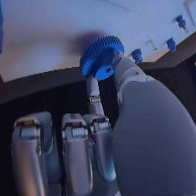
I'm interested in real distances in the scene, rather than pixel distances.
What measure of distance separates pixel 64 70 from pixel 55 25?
0.294ft

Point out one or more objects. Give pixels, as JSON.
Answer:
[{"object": "gear", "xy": [100, 54]}]

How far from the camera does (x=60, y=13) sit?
81mm

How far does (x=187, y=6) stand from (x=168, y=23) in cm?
4.5

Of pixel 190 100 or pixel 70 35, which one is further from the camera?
pixel 190 100

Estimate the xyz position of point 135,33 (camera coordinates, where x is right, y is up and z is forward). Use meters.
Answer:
(0.056, 0.082, 0.149)

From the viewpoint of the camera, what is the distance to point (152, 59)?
0.30 meters

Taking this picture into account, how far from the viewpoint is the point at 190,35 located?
8.13 inches

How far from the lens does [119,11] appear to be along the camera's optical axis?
10.0 centimetres

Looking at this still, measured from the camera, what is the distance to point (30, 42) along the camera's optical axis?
92mm

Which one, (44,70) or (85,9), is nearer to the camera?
(85,9)

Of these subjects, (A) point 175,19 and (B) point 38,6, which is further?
(A) point 175,19

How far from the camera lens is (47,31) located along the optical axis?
9.3cm

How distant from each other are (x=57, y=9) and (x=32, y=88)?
0.14 metres

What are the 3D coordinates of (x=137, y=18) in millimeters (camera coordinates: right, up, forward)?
(48, 84, 117)

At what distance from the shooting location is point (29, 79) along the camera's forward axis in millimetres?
150

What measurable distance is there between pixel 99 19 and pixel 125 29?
47 mm

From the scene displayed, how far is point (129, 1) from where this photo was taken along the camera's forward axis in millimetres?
89
